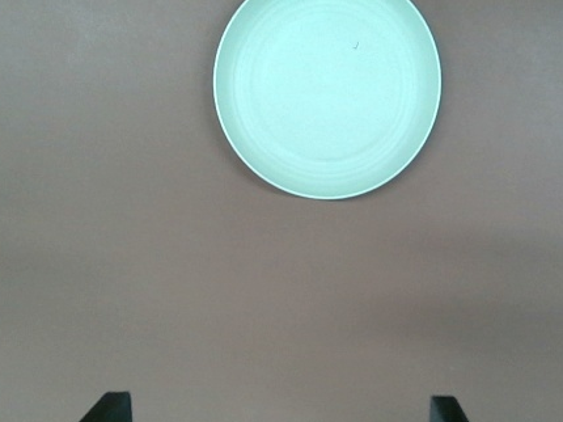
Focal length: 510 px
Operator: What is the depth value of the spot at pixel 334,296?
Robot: Roughly 56.8 cm.
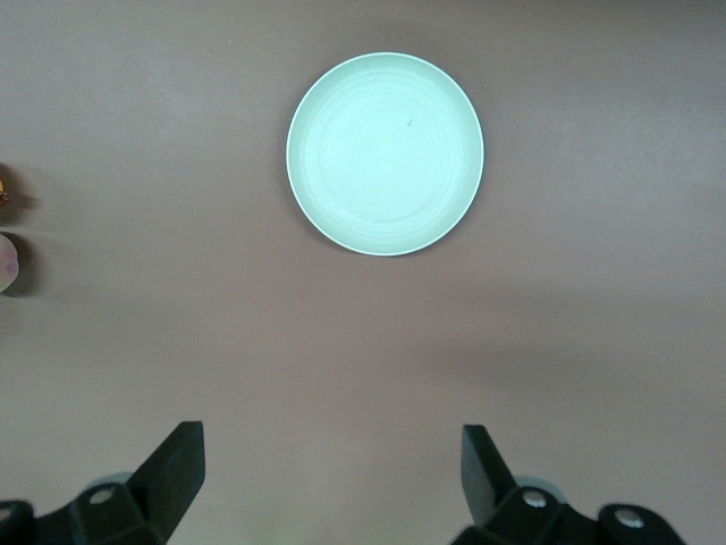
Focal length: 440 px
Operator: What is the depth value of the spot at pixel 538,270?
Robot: Roughly 55.1 cm.
